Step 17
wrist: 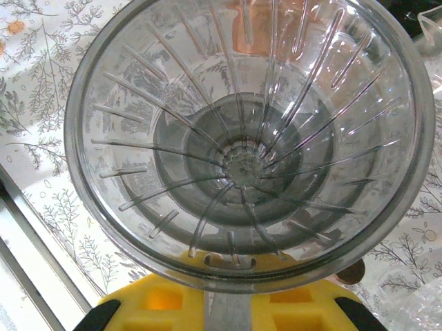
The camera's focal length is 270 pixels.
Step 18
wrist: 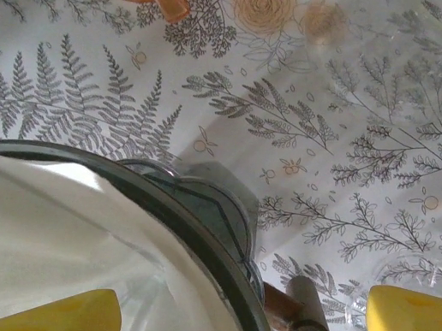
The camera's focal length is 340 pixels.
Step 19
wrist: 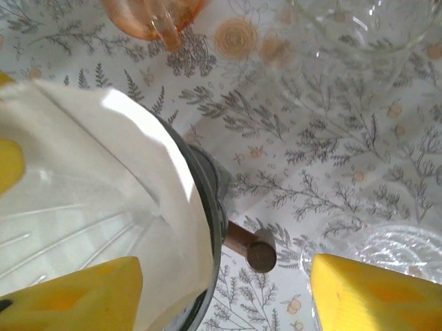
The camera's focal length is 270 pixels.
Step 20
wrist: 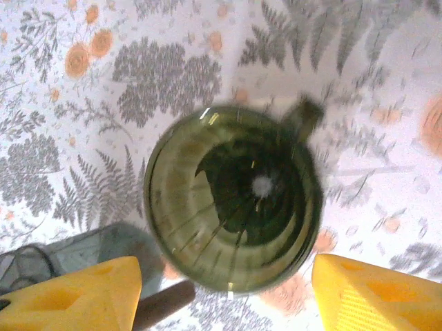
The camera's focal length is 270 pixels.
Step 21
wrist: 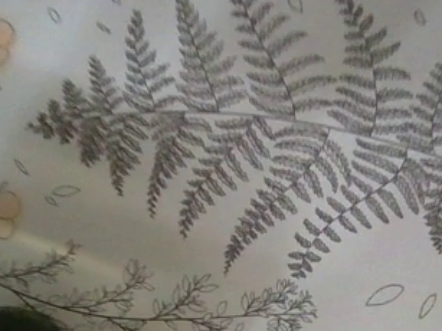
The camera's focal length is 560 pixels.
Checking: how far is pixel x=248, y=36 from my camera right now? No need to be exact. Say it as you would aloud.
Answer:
One hundred eighty-five millimetres
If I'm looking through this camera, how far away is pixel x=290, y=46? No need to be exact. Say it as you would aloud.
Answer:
One hundred eighty-four millimetres
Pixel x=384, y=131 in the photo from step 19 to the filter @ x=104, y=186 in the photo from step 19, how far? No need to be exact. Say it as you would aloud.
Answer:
Two hundred thirty-eight millimetres
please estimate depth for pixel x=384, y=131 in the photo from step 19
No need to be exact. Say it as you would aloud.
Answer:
Two hundred forty-three millimetres
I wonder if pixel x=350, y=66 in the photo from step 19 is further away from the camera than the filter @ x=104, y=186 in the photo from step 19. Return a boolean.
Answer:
True
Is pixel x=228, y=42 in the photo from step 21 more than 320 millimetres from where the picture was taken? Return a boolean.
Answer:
False
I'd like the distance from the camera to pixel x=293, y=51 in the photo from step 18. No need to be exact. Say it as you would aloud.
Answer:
Two hundred twenty-two millimetres
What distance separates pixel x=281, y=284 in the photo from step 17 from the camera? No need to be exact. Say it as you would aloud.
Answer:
Sixty-three millimetres
